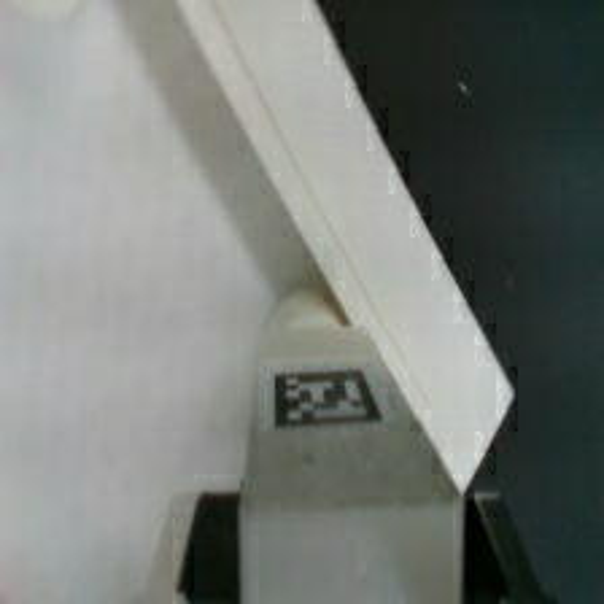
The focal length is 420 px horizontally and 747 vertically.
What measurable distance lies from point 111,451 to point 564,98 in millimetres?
177

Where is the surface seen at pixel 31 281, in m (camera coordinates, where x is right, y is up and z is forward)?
(-0.090, 0.003, 0.140)

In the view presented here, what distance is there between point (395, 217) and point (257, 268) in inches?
1.94

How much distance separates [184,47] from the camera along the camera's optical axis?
13.8 centimetres

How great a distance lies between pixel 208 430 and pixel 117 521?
3.7cm

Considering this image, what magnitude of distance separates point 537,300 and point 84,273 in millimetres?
162

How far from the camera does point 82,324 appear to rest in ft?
0.470

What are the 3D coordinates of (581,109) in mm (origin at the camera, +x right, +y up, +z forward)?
(101, 39, 157)

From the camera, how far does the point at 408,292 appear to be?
0.126 metres

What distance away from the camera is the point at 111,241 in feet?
0.464

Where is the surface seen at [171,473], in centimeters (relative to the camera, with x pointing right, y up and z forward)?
(-4.8, -3.5, 15.1)

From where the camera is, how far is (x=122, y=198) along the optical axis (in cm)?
14.1

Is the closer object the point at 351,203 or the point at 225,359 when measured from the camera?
the point at 351,203

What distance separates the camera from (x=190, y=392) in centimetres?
14.9

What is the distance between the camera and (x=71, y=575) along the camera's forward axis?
5.94 inches

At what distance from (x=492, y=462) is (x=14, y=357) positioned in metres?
0.172

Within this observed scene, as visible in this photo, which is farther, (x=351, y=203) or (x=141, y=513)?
(x=141, y=513)

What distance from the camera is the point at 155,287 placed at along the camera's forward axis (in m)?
0.144

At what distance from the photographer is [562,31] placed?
0.506 ft

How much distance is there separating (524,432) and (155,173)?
5.75 inches
